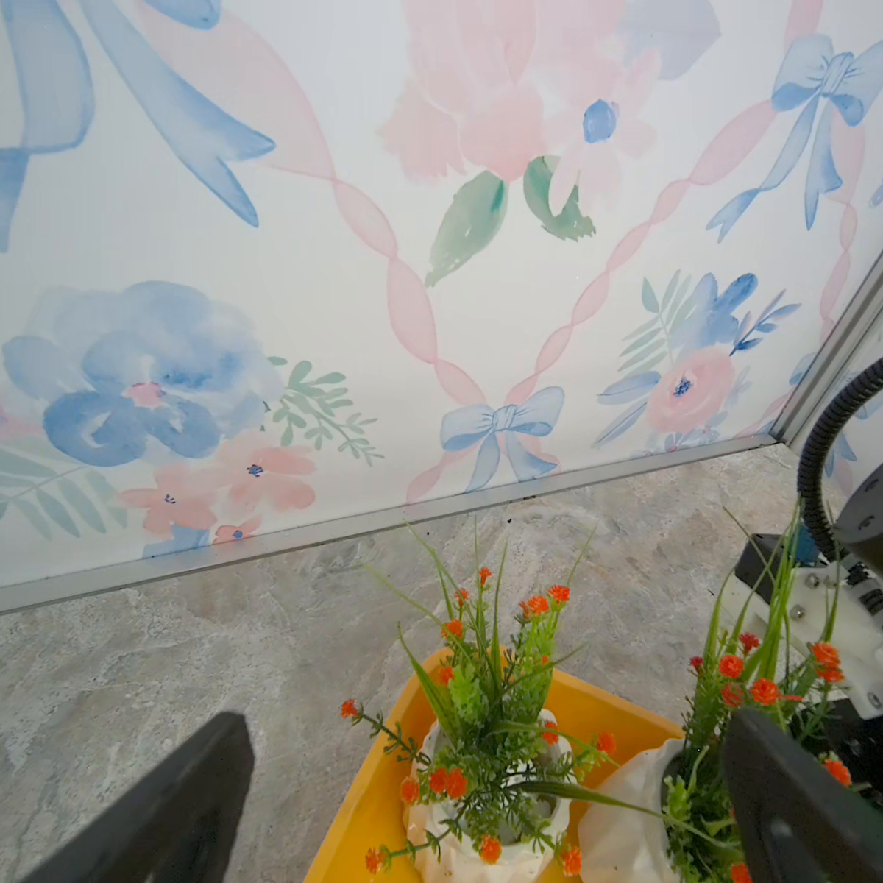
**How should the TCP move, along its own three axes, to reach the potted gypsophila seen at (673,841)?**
7.5 cm to the right, 13.5 cm down, 4.9 cm forward

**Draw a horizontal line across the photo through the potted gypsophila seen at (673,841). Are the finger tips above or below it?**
Above

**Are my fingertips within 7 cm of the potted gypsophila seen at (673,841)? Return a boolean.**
False

